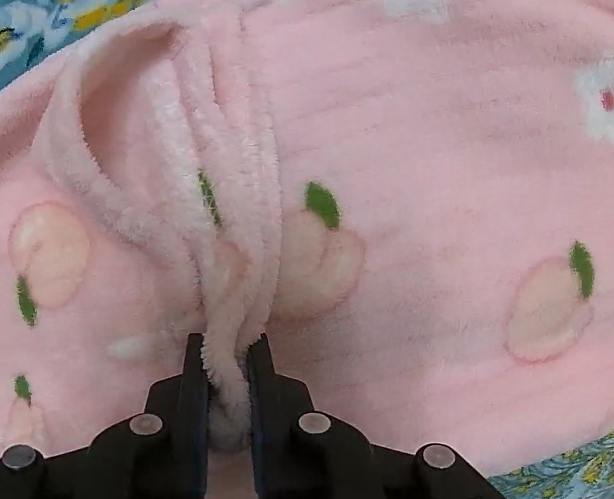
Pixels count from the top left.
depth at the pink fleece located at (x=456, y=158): 14.9 cm.
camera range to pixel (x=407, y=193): 15.0 cm.
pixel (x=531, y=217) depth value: 14.8 cm.
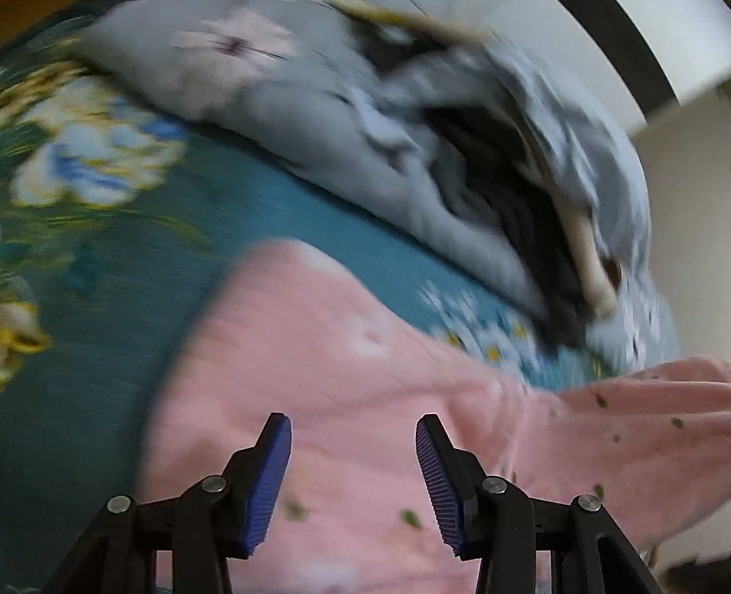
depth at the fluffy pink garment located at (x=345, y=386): 18.5 cm.
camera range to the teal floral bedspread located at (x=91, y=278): 16.9 cm.
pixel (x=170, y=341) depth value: 18.6 cm.
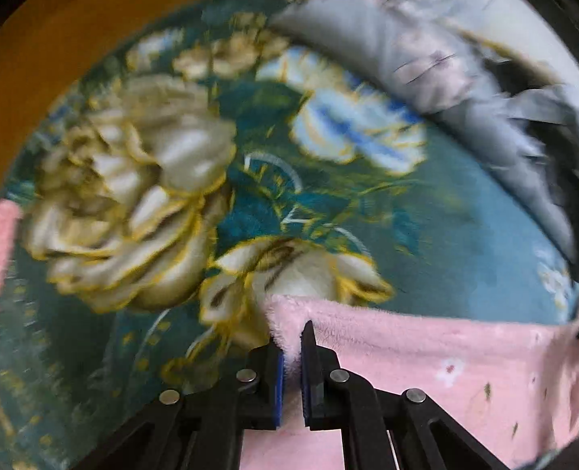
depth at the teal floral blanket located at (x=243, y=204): 17.2 cm.
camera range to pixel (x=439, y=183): 22.2 cm.
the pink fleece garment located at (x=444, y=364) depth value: 14.5 cm.
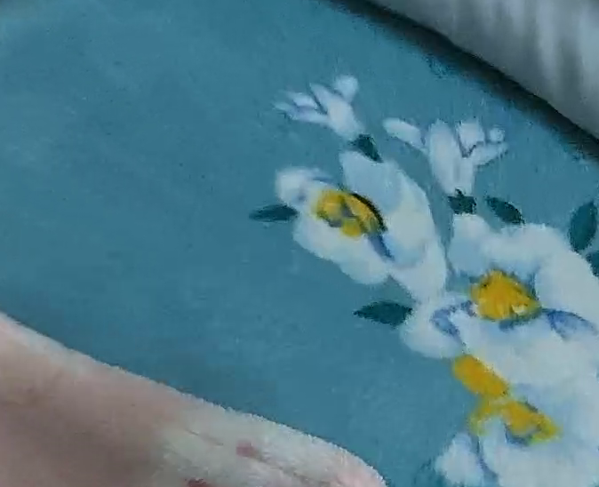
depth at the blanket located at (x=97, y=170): 24.6 cm.
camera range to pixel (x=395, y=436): 19.5 cm.
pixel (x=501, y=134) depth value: 24.5 cm.
